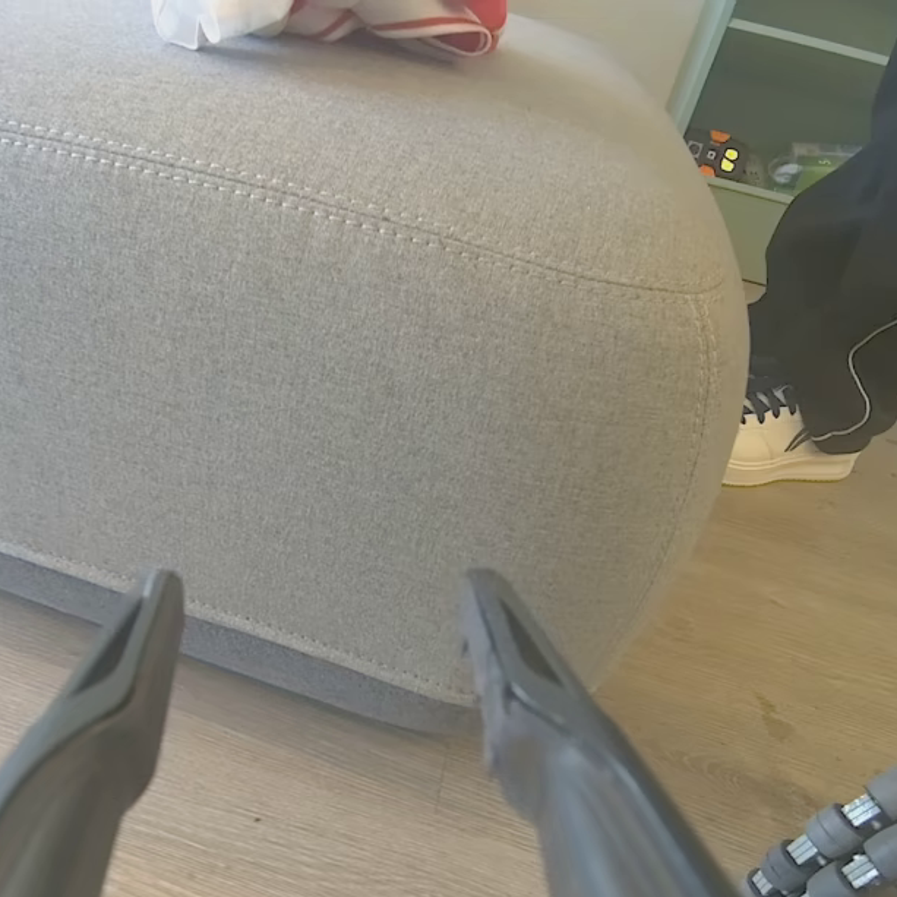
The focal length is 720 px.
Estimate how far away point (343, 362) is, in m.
0.290
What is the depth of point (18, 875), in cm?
6.3
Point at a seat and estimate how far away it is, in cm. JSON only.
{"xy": [201, 324], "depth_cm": 29.8}
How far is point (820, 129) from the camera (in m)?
1.339
